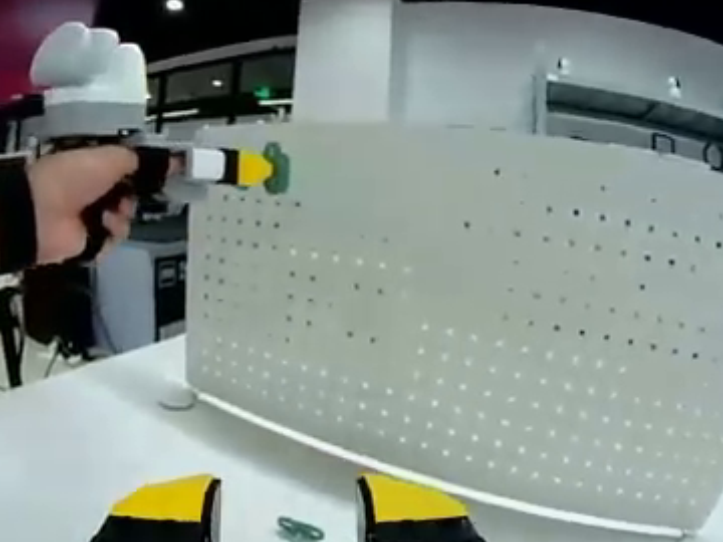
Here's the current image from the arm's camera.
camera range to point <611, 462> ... 0.35m
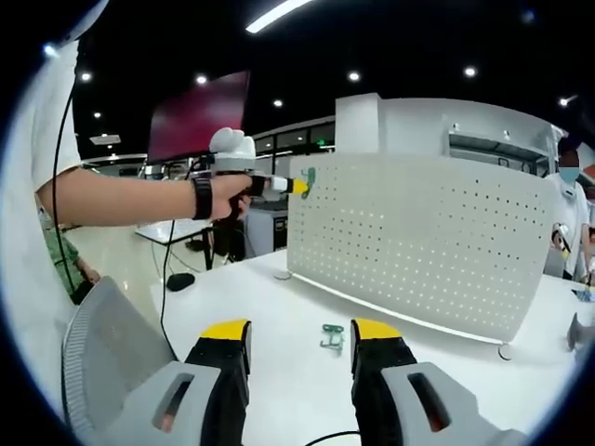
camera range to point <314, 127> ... 3.87m
